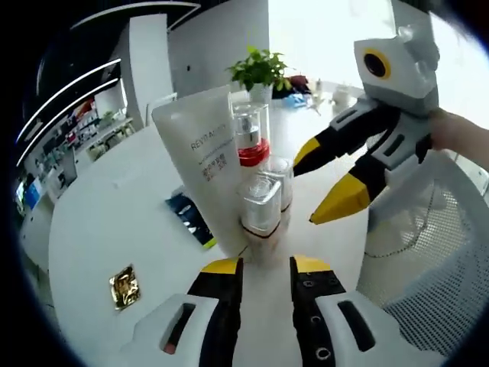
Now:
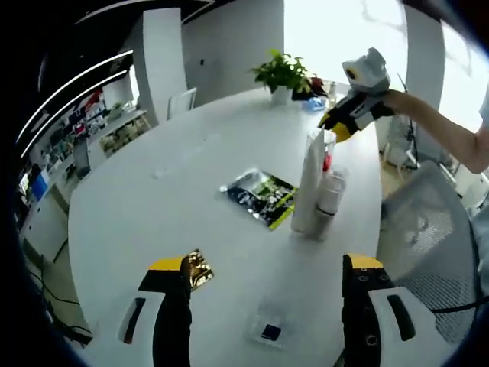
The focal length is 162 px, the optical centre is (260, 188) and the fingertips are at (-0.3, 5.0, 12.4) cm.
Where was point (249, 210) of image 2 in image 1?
[186, 223]
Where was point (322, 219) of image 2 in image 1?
[252, 239]
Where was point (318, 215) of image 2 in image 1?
[245, 235]
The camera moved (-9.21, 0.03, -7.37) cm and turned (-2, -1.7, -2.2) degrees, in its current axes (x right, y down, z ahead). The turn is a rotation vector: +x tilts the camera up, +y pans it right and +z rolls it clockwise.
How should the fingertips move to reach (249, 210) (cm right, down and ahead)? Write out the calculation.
Same point in image 1: (186, 223)
Lens distortion: too large to triangulate
Estimated depth ≈ 31.8 cm
Right of the camera = (x − centre x) × depth ÷ focal length = (249 − 260) × 31.8 ÷ 162 = -2.2 cm
Down from the camera = (y − centre y) × depth ÷ focal length = (210 − 188) × 31.8 ÷ 162 = 4.3 cm
Offset = (right, down, depth) − fingertips = (-2.2, 4.3, 31.8) − (-0.3, 5.0, 12.4) = (-1.9, -0.7, 19.4) cm
Between the fingers? no
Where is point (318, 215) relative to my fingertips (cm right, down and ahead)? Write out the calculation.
Same point in image 1: (245, 235)
Lens distortion: small
With the camera's turn undone = (245, 235) rotated by (2, 1.7, 2.2) degrees = (248, 228)
Parallax in x = 248 − 318 = -70 px
Pixels from centre = 248 − 260 = -12 px
Depth = (focal length × move right − pixels from centre × move ahead) ÷ parallax = (162 × (-9.21) − (-12) × (-7.37)) ÷ (-70) = (-1492.02 − 88.44) ÷ (-70) = -1580.46 ÷ (-70) = 22.6 cm
Right of the camera ≈ 8.5 cm
Down from the camera ≈ 4.0 cm
Offset = (right, down, depth) − fingertips = (8.5, 4.0, 22.6) − (-0.3, 5.0, 12.4) = (8.8, -1.0, 10.2) cm
Between the fingers? no
